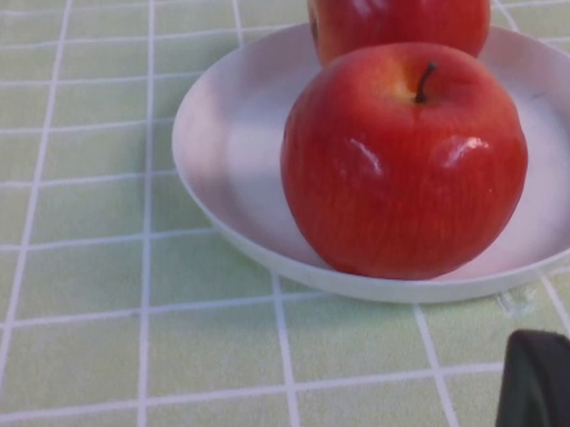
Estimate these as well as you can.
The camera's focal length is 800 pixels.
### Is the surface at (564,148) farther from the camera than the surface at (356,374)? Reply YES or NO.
YES

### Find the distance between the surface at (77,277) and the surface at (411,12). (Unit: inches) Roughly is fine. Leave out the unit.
6

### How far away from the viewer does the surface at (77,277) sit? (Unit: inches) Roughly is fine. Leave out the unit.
12

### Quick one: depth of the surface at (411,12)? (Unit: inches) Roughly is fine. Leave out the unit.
12

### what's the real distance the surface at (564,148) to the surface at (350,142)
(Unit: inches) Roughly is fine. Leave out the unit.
6

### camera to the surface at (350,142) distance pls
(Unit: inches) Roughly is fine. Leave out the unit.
10

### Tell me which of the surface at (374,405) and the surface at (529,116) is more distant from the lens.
surface at (529,116)

